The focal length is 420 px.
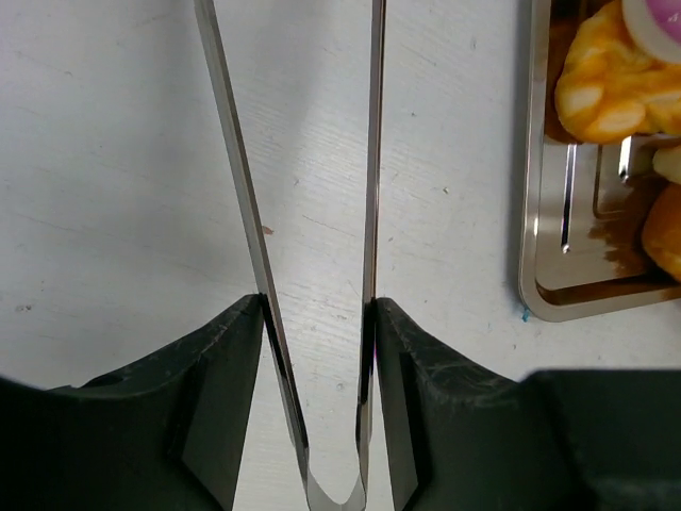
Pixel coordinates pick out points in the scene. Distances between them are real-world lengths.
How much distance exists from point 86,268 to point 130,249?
0.072 feet

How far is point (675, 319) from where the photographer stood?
1.065 ft

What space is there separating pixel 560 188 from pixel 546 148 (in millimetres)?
29

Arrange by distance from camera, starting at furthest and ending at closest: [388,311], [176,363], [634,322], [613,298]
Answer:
[634,322], [613,298], [388,311], [176,363]

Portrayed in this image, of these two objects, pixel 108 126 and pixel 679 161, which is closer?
pixel 108 126

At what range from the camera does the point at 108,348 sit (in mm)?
210

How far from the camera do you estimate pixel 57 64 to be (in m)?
0.179

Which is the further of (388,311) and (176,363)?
(388,311)

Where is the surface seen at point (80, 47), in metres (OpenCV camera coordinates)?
(-0.110, -0.092, 0.180)

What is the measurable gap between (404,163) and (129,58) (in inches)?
5.69

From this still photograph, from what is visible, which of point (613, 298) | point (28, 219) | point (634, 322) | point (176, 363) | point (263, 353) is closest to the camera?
point (176, 363)

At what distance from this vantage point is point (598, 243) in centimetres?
28.4

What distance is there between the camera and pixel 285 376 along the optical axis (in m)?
0.240

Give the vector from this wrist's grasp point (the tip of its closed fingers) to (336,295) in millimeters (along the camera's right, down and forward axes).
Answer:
(8, 4, 90)

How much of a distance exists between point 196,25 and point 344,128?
0.084 metres

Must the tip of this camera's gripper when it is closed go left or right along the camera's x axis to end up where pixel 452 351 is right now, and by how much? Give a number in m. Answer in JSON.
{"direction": "right", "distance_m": 0.033}

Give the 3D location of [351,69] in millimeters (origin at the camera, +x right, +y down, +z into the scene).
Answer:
(10, -97, 214)

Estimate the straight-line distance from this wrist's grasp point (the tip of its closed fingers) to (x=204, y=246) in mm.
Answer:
90

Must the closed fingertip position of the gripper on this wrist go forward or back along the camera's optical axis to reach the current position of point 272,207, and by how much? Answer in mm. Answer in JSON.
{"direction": "forward", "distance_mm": 68}

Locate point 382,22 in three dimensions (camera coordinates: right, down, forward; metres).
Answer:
(0.026, -0.121, 0.213)

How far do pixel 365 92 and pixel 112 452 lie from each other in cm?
20.4

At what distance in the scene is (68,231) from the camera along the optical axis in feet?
0.636

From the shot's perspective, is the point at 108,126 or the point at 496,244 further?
the point at 496,244

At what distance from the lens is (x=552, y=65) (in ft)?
0.796

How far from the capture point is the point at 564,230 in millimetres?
274

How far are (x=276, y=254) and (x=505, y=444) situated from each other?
0.187m

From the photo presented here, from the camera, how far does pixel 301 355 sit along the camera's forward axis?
241 mm
